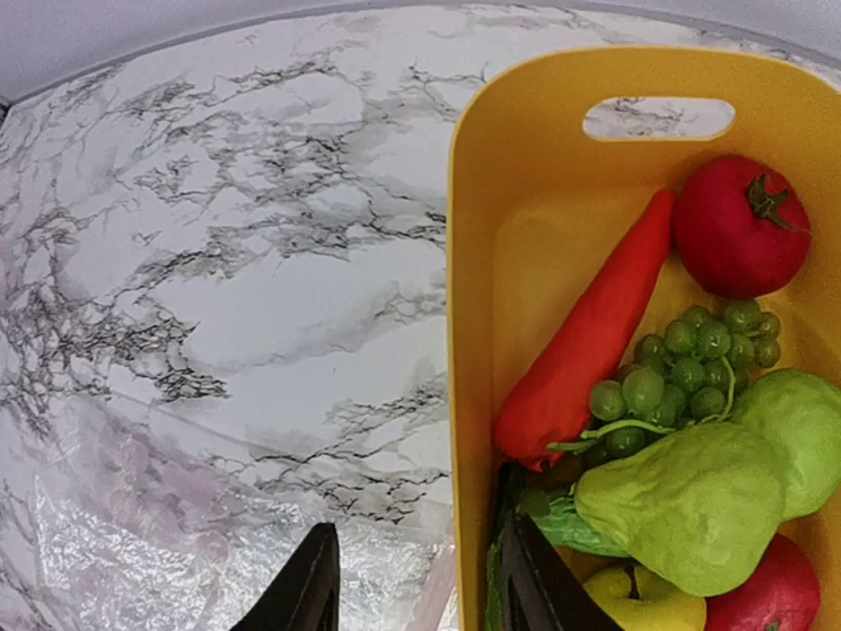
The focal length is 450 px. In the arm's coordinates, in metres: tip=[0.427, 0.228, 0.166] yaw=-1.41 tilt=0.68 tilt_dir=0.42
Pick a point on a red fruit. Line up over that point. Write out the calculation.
Red fruit: pixel (743, 237)
Going straight down, the gripper lands at: (469, 458)
Offset right in the picture: about 0.142 m
Offset up in the picture: about 0.099 m
Picture right, in the arm's axes = (cos(yaw), sin(yaw)) = (cos(-1.41), sin(-1.41)) = (0.160, -0.987)
Picture up, in the arm's axes = (-sin(yaw), cos(yaw)) = (0.987, 0.160)
Move = offset right * picture right + offset up * picture up = 0.142 * (0.160, -0.987) + 0.099 * (0.987, 0.160) = (0.120, -0.124) m
New position = tip + move = (0.427, 0.228) + (0.120, -0.124) = (0.547, 0.104) m
Length of the move = sqrt(0.120^2 + (-0.124)^2) = 0.173 m
Lined up already (within 0.02 m)? 0.173 >= 0.02, so no
